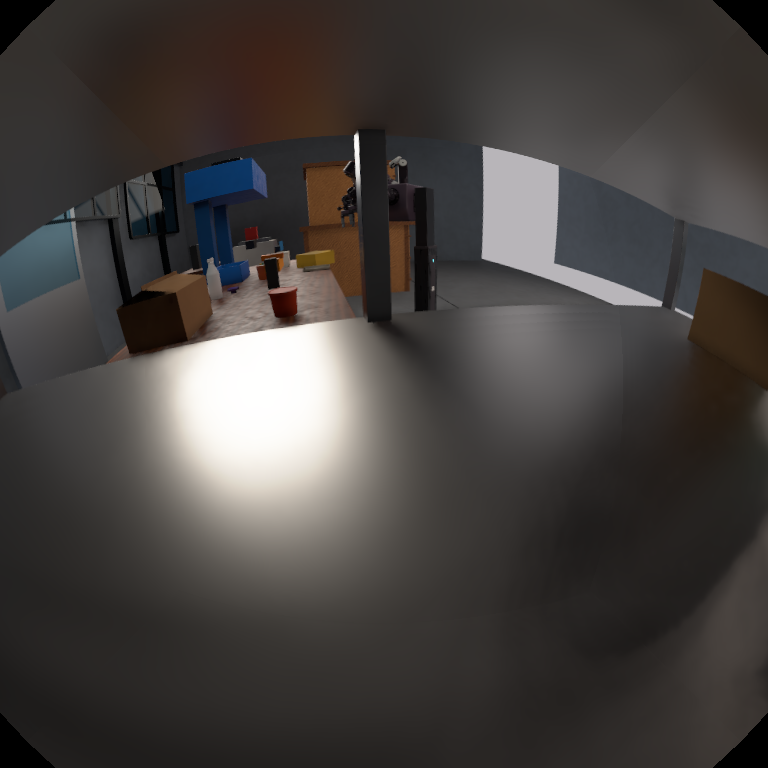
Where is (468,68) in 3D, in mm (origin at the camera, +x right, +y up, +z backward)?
(104, 387, -218)

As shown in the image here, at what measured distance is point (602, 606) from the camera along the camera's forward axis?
0.490 ft

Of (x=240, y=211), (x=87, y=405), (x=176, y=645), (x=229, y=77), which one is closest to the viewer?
(x=176, y=645)

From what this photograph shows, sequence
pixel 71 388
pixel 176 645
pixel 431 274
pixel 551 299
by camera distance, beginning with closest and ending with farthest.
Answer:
pixel 176 645 < pixel 71 388 < pixel 431 274 < pixel 551 299

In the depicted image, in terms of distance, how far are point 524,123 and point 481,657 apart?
738 millimetres

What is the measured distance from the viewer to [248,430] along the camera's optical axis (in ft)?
1.205

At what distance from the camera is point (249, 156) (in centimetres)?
542.5

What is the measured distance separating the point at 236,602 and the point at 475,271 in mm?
7129

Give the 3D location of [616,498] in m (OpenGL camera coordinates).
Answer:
(0.244, -0.120, -0.238)

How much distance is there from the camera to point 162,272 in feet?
15.958

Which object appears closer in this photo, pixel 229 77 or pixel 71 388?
pixel 229 77

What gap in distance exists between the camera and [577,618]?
0.148 m

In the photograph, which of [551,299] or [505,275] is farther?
[505,275]

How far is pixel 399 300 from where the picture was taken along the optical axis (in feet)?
13.550

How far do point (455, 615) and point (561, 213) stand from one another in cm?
1154.8

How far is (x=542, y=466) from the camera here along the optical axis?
0.294m

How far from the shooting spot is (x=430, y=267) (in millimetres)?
2001

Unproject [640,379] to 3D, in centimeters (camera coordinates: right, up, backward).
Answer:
(49.5, 0.9, -44.2)

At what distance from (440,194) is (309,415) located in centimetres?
851.4

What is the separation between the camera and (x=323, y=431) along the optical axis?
365 mm

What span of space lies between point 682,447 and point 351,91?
2.298 ft

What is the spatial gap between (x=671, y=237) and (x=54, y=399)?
9.583 meters

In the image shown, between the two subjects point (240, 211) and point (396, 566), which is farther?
point (240, 211)
